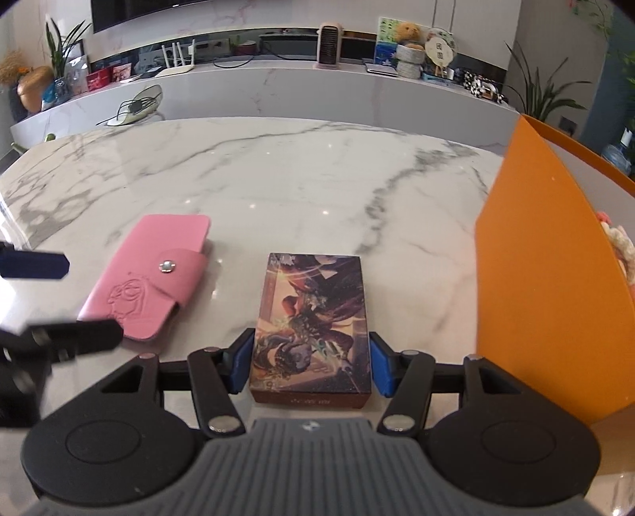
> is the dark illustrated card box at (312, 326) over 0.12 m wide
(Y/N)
N
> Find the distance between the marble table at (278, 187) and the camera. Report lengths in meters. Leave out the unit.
0.269
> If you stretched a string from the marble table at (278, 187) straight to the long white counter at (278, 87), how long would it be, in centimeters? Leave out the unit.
119.1
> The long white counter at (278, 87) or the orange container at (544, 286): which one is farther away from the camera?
long white counter
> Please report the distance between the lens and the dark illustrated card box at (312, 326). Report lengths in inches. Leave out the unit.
5.2
